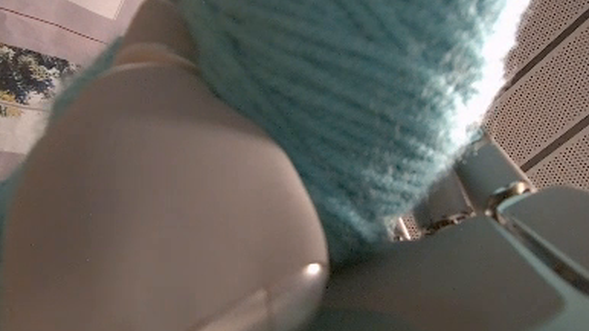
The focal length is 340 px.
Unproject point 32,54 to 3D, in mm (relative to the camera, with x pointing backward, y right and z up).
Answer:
(-580, -410, 164)

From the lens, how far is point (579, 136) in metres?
0.817

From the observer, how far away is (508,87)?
3.100 ft

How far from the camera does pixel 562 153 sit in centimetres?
84.2

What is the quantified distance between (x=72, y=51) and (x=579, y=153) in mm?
1139

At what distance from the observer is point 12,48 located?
1.844 ft

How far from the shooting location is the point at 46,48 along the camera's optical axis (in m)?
0.579

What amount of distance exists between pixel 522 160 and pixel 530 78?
0.220m

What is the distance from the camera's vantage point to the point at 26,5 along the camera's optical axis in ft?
1.713

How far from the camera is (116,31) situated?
59.6 cm

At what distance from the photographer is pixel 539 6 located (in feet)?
2.938

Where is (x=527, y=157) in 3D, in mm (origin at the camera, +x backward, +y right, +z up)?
(-901, 663, 20)

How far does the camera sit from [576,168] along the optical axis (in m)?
0.819

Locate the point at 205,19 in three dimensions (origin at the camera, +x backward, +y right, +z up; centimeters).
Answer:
(-7.3, -1.8, 2.9)
